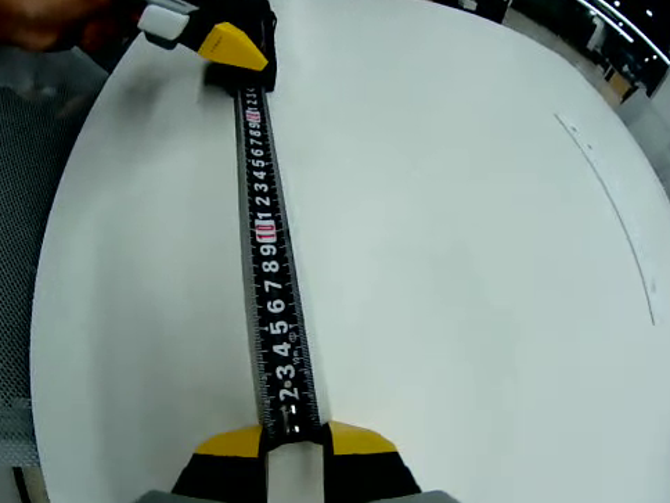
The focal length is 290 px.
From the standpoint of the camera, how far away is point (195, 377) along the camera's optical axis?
121 millimetres

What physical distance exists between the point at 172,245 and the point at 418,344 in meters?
0.15

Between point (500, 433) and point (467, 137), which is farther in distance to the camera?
point (467, 137)

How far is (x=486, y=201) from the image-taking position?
192mm

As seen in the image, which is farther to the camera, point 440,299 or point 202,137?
point 202,137

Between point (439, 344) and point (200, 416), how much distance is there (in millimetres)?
128

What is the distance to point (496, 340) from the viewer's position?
0.486 ft

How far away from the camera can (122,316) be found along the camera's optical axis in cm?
12.8

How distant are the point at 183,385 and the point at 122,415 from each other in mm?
43

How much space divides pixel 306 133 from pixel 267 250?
0.335ft

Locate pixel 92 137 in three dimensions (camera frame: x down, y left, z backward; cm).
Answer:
(-11.8, 22.0, -19.0)

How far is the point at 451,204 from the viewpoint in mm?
185

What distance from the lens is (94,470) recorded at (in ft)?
0.28

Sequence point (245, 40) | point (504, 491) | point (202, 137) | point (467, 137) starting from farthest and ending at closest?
point (467, 137) > point (202, 137) > point (245, 40) > point (504, 491)

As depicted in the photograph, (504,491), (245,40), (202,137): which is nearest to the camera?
(504,491)

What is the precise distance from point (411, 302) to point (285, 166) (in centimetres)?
11.3

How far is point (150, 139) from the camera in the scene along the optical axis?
0.19 meters

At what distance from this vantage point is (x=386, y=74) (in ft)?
0.83

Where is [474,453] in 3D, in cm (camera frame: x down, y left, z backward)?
(10.5, -8.1, -11.8)

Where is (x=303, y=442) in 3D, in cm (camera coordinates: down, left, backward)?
(8.6, 1.2, -11.2)

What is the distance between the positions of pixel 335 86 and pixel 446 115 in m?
0.10

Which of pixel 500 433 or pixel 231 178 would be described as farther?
pixel 231 178

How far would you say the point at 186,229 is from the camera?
0.511 ft
